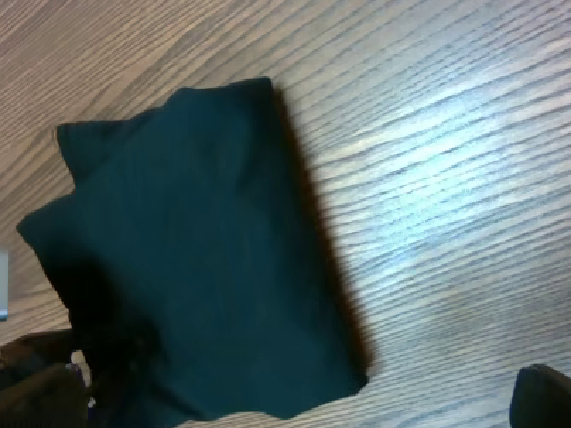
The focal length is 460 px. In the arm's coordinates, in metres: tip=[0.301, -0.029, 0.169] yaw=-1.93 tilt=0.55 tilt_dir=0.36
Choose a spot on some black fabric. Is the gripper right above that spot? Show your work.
Black fabric: pixel (178, 247)
Spot straight below the gripper: (418, 276)
Error right in the image ≈ -0.125 m
Error up in the image ≈ 0.015 m
Image right, in the arm's axes = (cos(yaw), sin(yaw)) = (cos(-1.93), sin(-1.93)) = (-0.352, -0.936)
Image up, in the arm's axes = (-sin(yaw), cos(yaw)) = (0.936, -0.352)
Move = error right × image right + error up × image up = -0.125 × (-0.352, -0.936) + 0.015 × (0.936, -0.352) = (0.058, 0.112) m
New position = tip + move = (0.301, -0.029) + (0.058, 0.112) = (0.359, 0.083) m
Distance to move = √(0.058² + 0.112²) = 0.126 m
Lined up (within 0.02 m)? 0.126 ≥ 0.02, so no
